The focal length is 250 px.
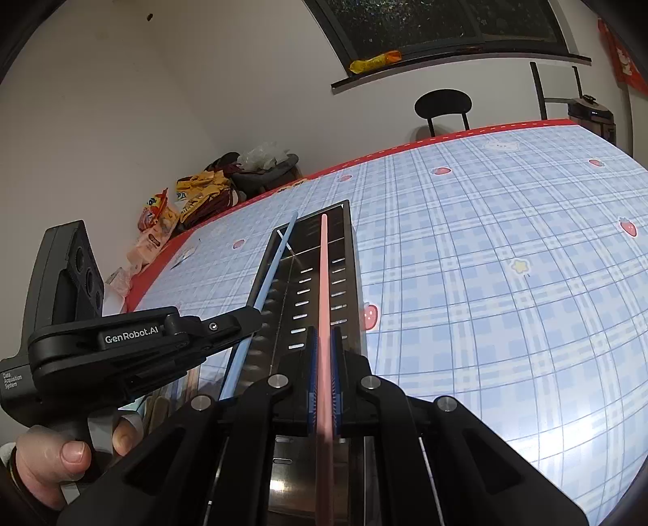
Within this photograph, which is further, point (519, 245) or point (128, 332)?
point (519, 245)

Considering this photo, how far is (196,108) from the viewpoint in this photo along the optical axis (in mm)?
1079

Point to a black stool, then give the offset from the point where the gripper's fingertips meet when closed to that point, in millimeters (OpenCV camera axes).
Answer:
(443, 103), offset (476, -691, 609)

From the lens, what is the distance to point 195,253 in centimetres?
51.8

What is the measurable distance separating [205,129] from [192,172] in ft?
1.064

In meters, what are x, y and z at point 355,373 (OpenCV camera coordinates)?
(0.013, 0.040, 0.089)

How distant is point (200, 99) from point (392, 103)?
1.037 meters

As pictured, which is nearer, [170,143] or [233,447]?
[233,447]

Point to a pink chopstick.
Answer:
(324, 275)

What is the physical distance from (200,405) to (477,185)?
32.6 cm

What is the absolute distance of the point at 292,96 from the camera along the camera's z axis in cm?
100.8

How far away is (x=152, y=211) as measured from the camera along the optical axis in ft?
2.465

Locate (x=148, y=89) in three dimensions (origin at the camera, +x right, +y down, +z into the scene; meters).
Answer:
(-0.902, -0.936, 0.795)

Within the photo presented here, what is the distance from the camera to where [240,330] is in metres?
0.149

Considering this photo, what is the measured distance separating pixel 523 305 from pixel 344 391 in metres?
0.142

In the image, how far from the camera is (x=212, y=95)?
102.7 centimetres

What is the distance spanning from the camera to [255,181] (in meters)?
1.014

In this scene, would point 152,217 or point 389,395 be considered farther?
point 152,217

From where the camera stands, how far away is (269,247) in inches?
10.64
